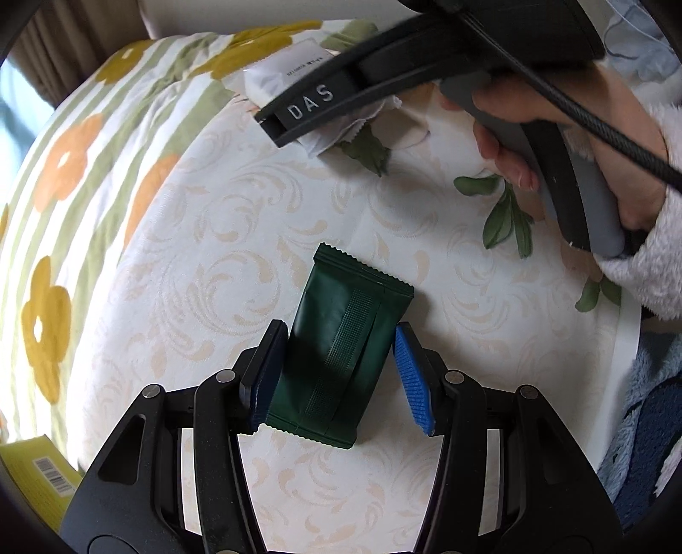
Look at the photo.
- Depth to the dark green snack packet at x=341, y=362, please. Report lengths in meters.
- approx. 0.115 m
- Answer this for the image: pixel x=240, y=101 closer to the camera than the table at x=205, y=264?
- no
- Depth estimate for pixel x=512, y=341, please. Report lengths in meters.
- approx. 0.138 m
